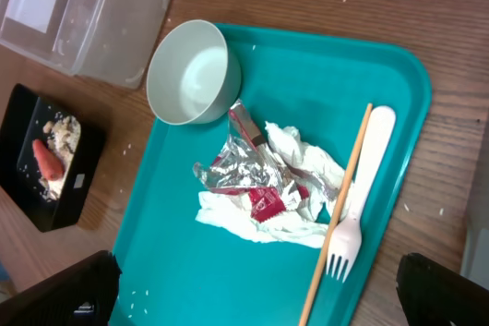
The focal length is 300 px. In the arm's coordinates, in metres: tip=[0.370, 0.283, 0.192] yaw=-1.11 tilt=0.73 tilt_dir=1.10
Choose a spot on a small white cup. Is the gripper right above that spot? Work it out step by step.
Small white cup: pixel (196, 72)
Where the gripper would land: (361, 225)
Error right in the image ≈ -0.194 m
Error up in the image ≈ 0.180 m
Image right, in the arm's axes = (cos(yaw), sin(yaw)) = (cos(-1.11), sin(-1.11)) = (0.445, -0.896)
Image up, in the arm's axes = (-sin(yaw), cos(yaw)) = (0.896, 0.445)
Move = error right · image right + error up · image up = -0.194 · (0.445, -0.896) + 0.180 · (0.896, 0.445) = (0.075, 0.254) m
Goal = tip + move = (0.370, 0.283) + (0.075, 0.254) = (0.445, 0.537) m
Distance to move = √(0.075² + 0.254²) = 0.265 m
Lined up (within 0.02 m)? 0.265 ≥ 0.02, so no
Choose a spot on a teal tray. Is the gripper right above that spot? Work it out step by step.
Teal tray: pixel (216, 279)
Where the gripper would land: (361, 225)
Error right in the image ≈ -0.158 m
Error up in the image ≈ -0.067 m
Image right, in the arm's axes = (cos(yaw), sin(yaw)) = (cos(-1.11), sin(-1.11)) = (0.445, -0.896)
Image up, in the arm's axes = (-sin(yaw), cos(yaw)) = (0.896, 0.445)
Move = error right · image right + error up · image up = -0.158 · (0.445, -0.896) + (-0.067) · (0.896, 0.445) = (-0.130, 0.112) m
Goal = tip + move = (0.370, 0.283) + (-0.130, 0.112) = (0.240, 0.395) m
Distance to move = √((-0.130)² + 0.112²) = 0.172 m
Lined up (within 0.02 m)? 0.172 ≥ 0.02, so no
